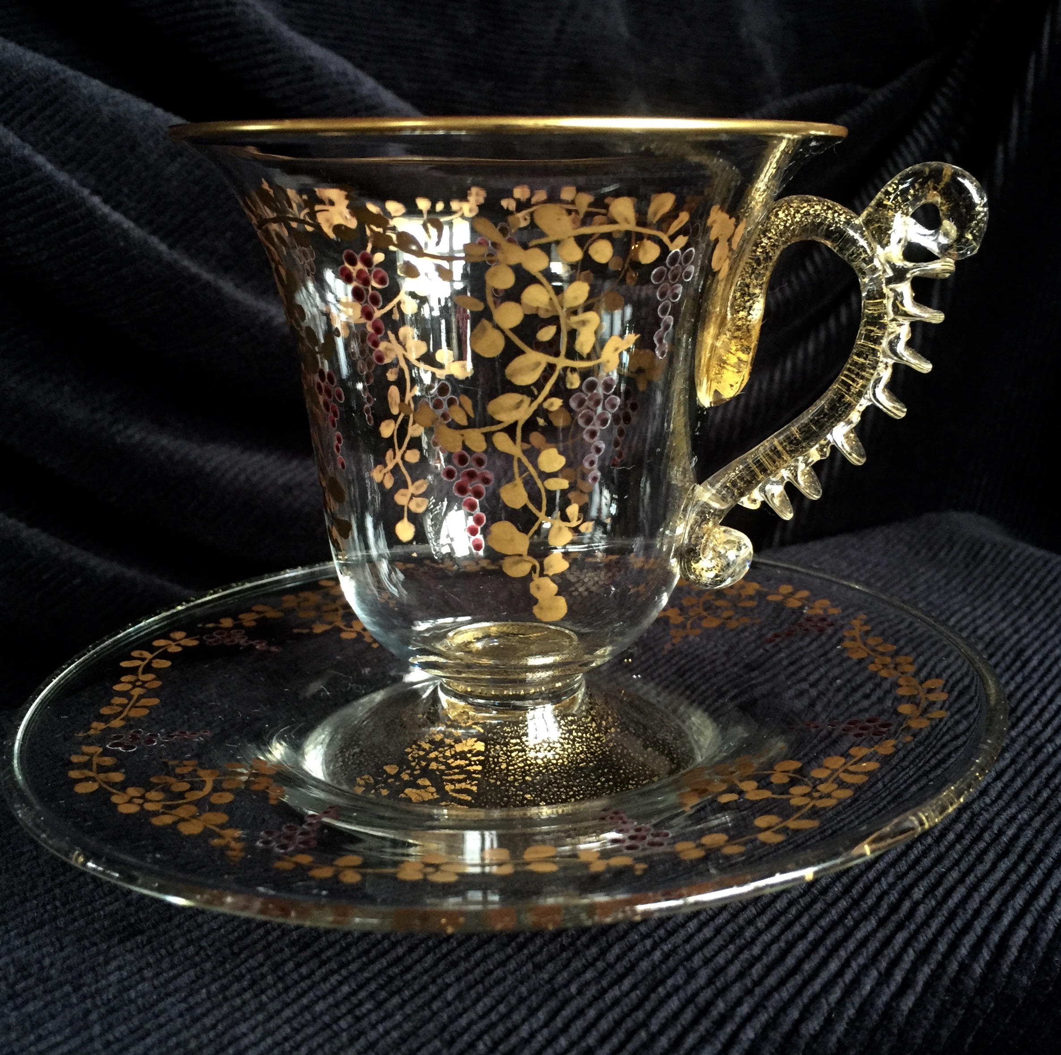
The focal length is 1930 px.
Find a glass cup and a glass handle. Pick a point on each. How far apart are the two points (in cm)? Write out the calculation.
Glass cup: pixel (550, 404), depth ≈ 20.5 cm
Glass handle: pixel (866, 360), depth ≈ 21.4 cm
Difference in the image plane ≈ 3.6 cm
Depth difference = 21.4 - 20.5 = 0.9 cm
Distance = √(difference in the image plane² + depth difference²) = √(3.6² + 0.9²) = 3.7 cm
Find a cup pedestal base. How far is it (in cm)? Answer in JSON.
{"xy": [492, 760], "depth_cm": 21.6}
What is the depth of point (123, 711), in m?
0.222
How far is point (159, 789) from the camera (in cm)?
20.3
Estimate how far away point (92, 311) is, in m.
0.277
